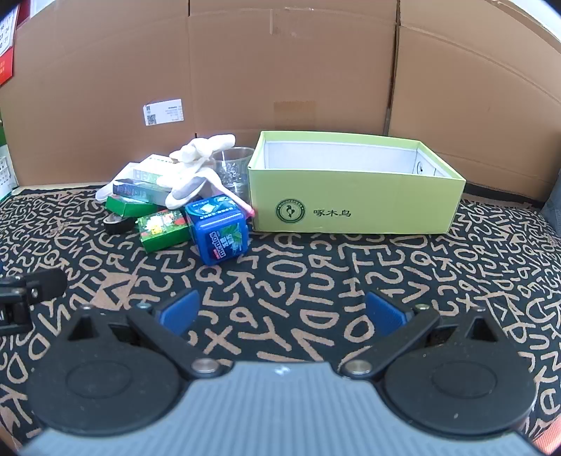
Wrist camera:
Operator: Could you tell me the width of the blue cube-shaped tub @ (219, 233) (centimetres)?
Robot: approx. 6 cm
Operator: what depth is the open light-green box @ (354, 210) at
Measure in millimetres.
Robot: approx. 309 mm
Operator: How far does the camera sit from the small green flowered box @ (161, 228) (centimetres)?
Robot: approx. 30 cm
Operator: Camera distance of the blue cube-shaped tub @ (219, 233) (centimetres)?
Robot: approx. 26 cm
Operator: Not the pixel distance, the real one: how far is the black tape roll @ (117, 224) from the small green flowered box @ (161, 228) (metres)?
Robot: approx. 0.08 m
